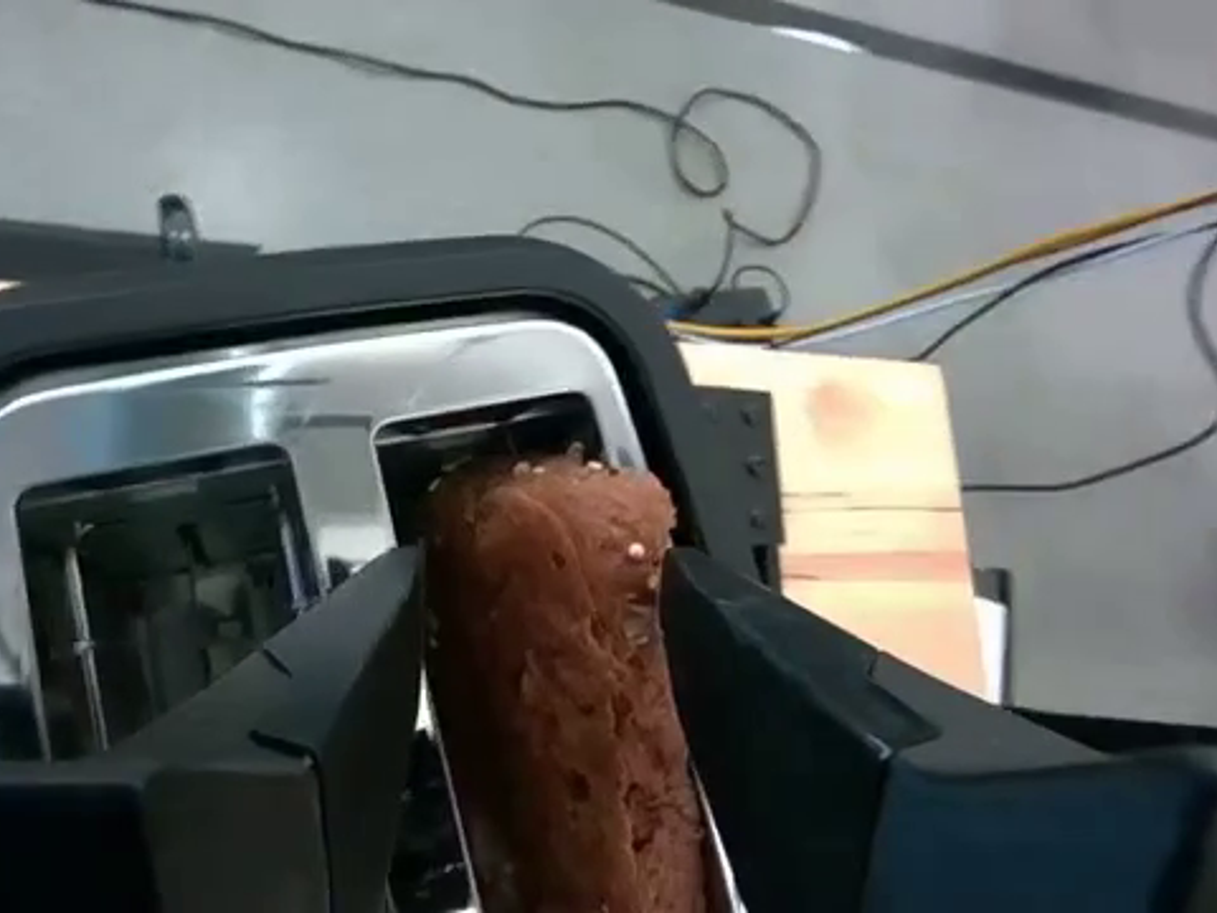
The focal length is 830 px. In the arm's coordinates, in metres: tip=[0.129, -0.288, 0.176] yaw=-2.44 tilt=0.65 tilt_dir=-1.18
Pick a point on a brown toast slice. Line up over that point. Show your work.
Brown toast slice: pixel (559, 665)
Where the gripper would land: (567, 594)
Error right in the image ≈ 0.000 m
Error up in the image ≈ -0.009 m
Image right, in the arm's axes = (cos(yaw), sin(yaw)) = (cos(-2.44), sin(-2.44)) = (-0.764, -0.645)
Image up, in the arm's axes = (-sin(yaw), cos(yaw)) = (0.645, -0.764)
Move = error right × image right + error up × image up = 0.000 × (-0.764, -0.645) + (-0.009) × (0.645, -0.764) = (-0.006, 0.007) m
New position = tip + move = (0.129, -0.288) + (-0.006, 0.007) = (0.123, -0.281) m
Length of the move = √((-0.006)² + 0.007²) = 0.009 m
Lined up already (within 0.02 m)? 0.009 < 0.02, so yes
